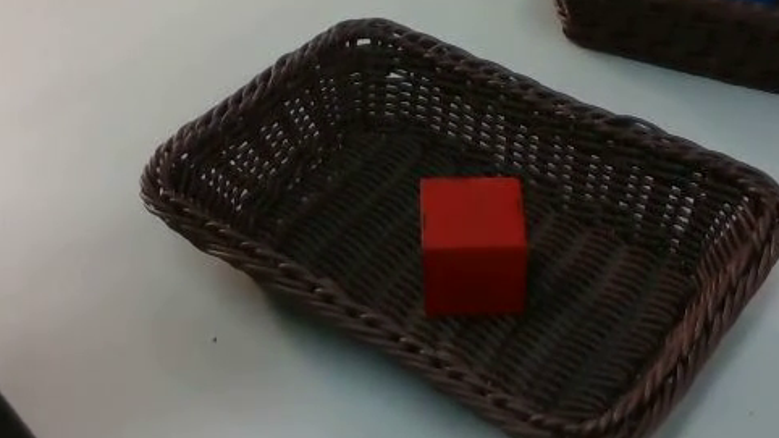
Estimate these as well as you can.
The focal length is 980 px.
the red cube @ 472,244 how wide 5 cm.
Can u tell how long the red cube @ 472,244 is 7 cm.
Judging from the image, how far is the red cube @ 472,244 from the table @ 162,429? 17 cm.
